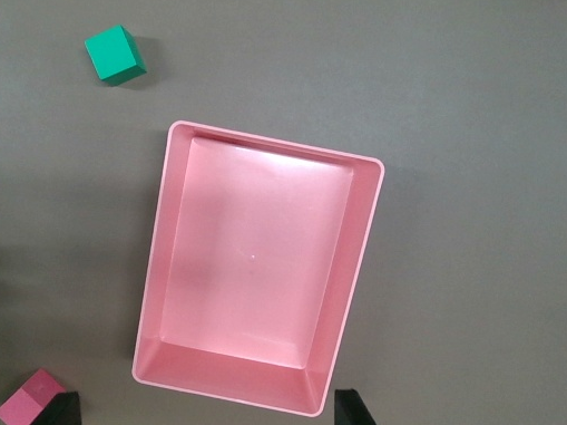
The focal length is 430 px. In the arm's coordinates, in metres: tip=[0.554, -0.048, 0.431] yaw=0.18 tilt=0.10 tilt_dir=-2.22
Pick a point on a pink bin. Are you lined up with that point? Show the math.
Pink bin: at (262, 223)
Going straight down, the gripper lands at: (248, 224)
Error right in the picture ≈ 0.018 m
Error up in the picture ≈ 0.002 m
Picture right, in the arm's axes = (cos(yaw), sin(yaw)) = (cos(0.18), sin(0.18)) = (0.984, 0.179)
Picture up, in the arm's axes = (-sin(yaw), cos(yaw)) = (-0.179, 0.984)
Move = error right × picture right + error up × picture up = 0.018 × (0.984, 0.179) + 0.002 × (-0.179, 0.984) = (0.017, 0.005) m
Goal = tip + move = (0.554, -0.048) + (0.017, 0.005) = (0.571, -0.043) m
Distance to move = √(0.017² + 0.005²) = 0.018 m
Lined up (within 0.02 m)? 0.018 < 0.02, so yes
